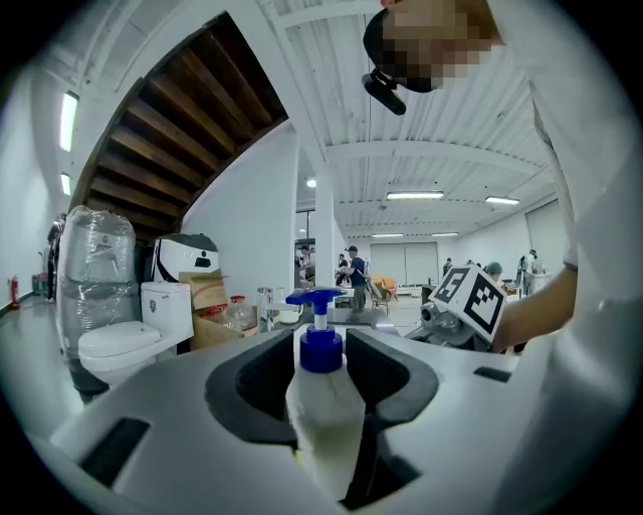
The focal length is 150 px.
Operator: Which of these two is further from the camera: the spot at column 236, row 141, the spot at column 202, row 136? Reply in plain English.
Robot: Out of the spot at column 236, row 141 and the spot at column 202, row 136, the one further from the camera is the spot at column 236, row 141.
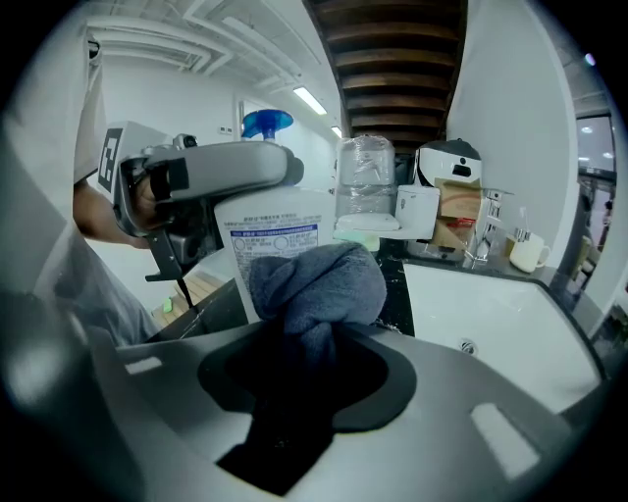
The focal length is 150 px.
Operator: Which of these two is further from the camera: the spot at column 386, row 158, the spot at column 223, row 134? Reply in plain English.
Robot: Out of the spot at column 386, row 158 and the spot at column 223, row 134, the one further from the camera is the spot at column 223, row 134.
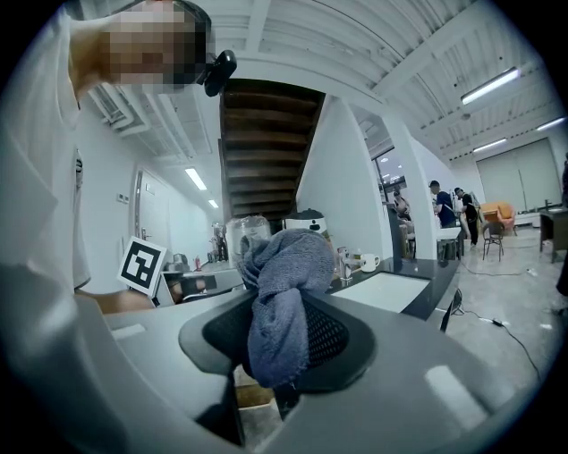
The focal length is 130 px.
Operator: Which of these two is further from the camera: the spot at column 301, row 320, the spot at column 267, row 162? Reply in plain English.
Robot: Out of the spot at column 301, row 320 and the spot at column 267, row 162, the one further from the camera is the spot at column 267, row 162.
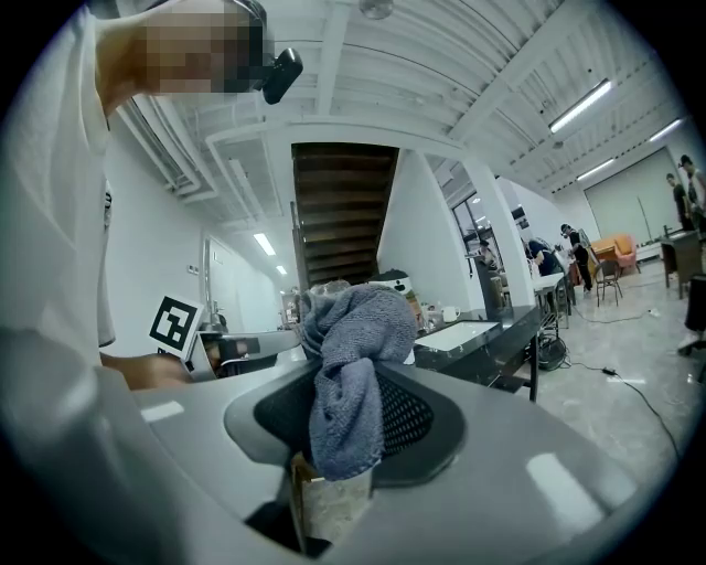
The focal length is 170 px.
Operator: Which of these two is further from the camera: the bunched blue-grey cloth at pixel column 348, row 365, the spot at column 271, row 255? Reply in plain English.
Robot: Out of the bunched blue-grey cloth at pixel column 348, row 365 and the spot at column 271, row 255, the one further from the camera is the spot at column 271, row 255.
